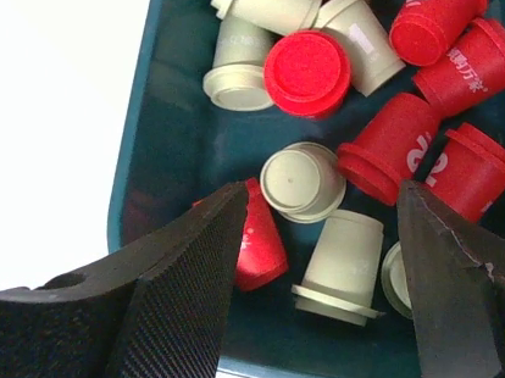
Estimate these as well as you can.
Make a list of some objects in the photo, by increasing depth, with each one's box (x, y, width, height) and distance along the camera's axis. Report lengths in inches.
1. white plastic cup: [260, 143, 86, 80]; 7.4 in
2. white plastic cup: [293, 210, 90, 116]; 7.6 in
3. red plastic cup: [263, 30, 88, 89]; 7.8 in
4. red plastic cup: [338, 93, 101, 113]; 7.8 in
5. red plastic cup: [234, 178, 54, 113]; 7.9 in
6. white plastic cup: [202, 16, 71, 96]; 8.3 in

